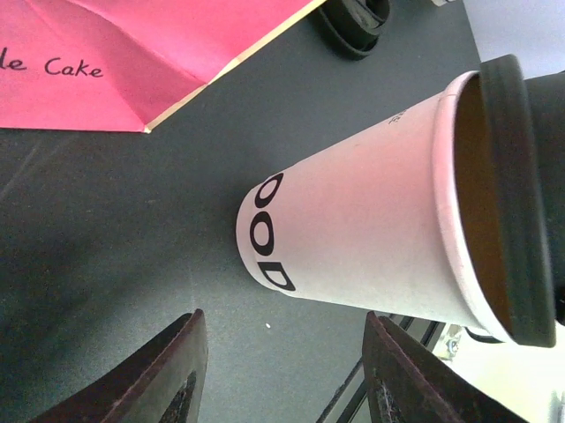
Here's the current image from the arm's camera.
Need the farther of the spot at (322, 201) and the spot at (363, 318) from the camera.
spot at (363, 318)

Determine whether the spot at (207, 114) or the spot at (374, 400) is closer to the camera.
spot at (374, 400)

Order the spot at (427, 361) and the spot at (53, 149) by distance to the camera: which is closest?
spot at (427, 361)

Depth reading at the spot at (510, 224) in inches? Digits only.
3.0

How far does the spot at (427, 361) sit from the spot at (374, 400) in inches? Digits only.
1.2

